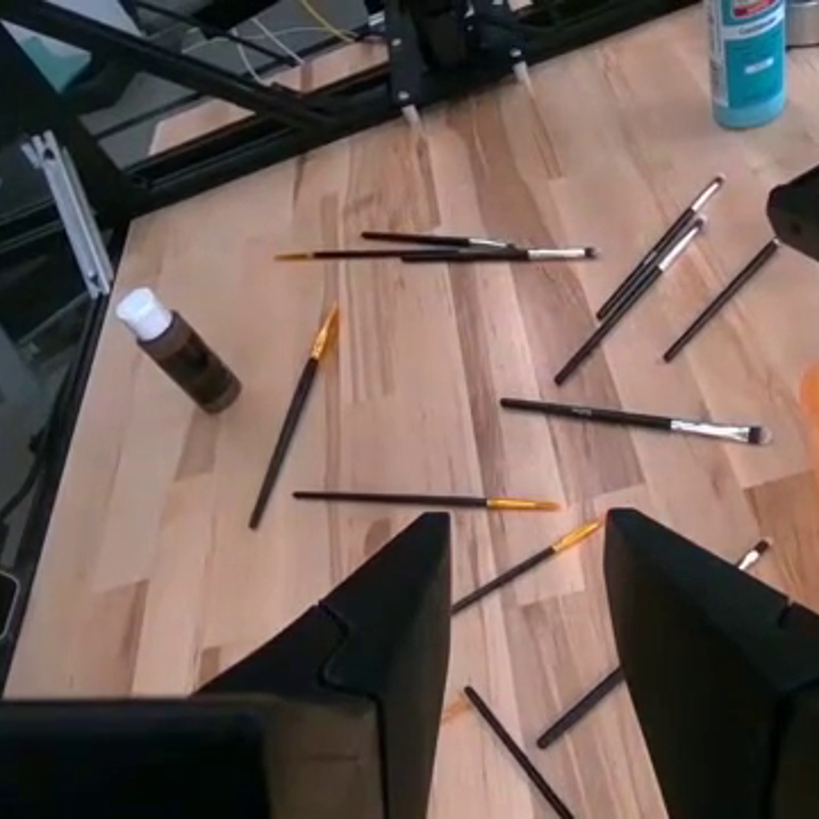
What is the lateral distance, with direction, from the gripper tips to the cap at 144,315?
0.215 m left
Along the gripper's pointing direction, would the cap at 144,315 lie beyond a 0.27 m advance? Answer yes or no.
yes
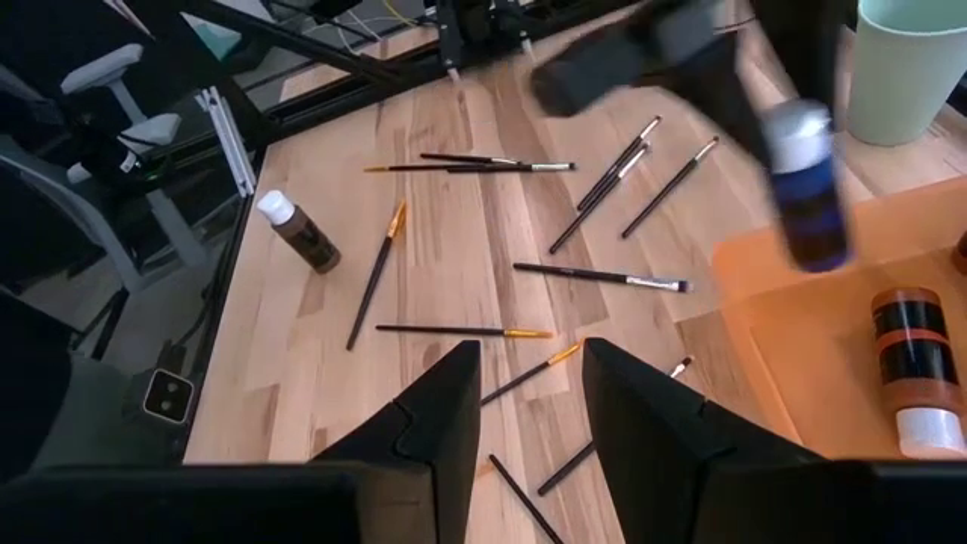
What is the lateral distance, with direction, from the gripper tips to the thin paintbrush at 398,221?
0.116 m left
Along the gripper's pointing direction, would the cap at 928,425 lie beyond a 0.05 m advance? Answer yes or no.
yes
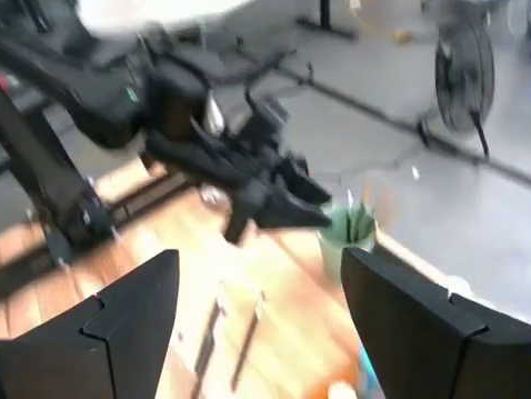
What is the lateral distance, with direction, from the gripper tips to the pale green cup at 328,245?
0.113 m right
Along the gripper's pointing direction, would the pale green cup at 328,245 lie beyond a 0.2 m advance? Answer yes or no.
yes
